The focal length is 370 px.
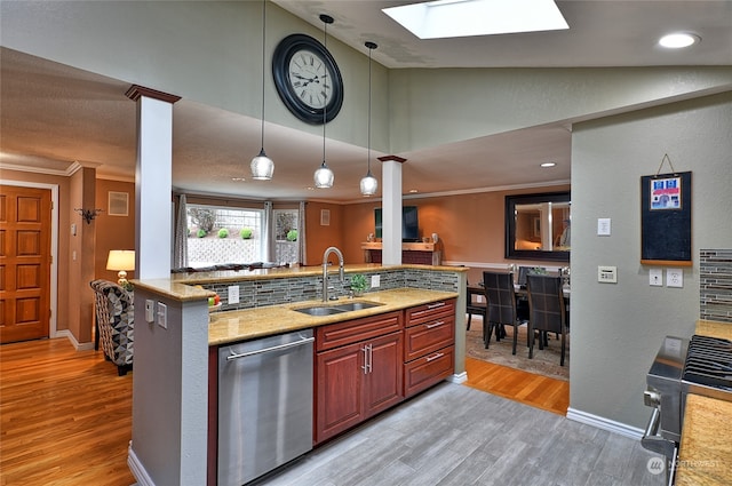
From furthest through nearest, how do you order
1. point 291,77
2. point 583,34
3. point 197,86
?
point 291,77, point 197,86, point 583,34

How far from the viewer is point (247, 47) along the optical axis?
2639mm

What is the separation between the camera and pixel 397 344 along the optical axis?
9.36 ft

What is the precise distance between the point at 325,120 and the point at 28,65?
191 centimetres

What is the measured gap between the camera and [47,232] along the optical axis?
4.97 meters

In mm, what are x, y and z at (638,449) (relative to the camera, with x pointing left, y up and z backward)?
(-1756, -1333, -2379)

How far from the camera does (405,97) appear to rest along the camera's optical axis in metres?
3.73

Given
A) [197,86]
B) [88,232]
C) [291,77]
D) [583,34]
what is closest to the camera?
[583,34]

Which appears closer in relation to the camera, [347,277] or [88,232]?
[347,277]

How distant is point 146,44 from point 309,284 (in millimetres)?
1928

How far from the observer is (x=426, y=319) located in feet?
10.3

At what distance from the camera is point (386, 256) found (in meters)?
4.05

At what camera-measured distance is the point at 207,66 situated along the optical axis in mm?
2455

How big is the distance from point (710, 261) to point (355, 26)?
2818 mm

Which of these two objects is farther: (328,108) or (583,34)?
(328,108)

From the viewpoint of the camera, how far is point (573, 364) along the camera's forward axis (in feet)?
9.24

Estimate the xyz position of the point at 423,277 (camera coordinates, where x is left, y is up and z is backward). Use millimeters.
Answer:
(-600, -356, -3838)

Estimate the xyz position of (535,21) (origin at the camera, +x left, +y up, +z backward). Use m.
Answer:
(-0.94, 1.23, -2.05)

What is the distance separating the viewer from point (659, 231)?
241cm

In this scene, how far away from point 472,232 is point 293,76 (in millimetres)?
4676

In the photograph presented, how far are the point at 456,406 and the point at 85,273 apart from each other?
462 centimetres

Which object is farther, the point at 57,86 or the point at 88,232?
the point at 88,232

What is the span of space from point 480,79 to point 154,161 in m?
2.63
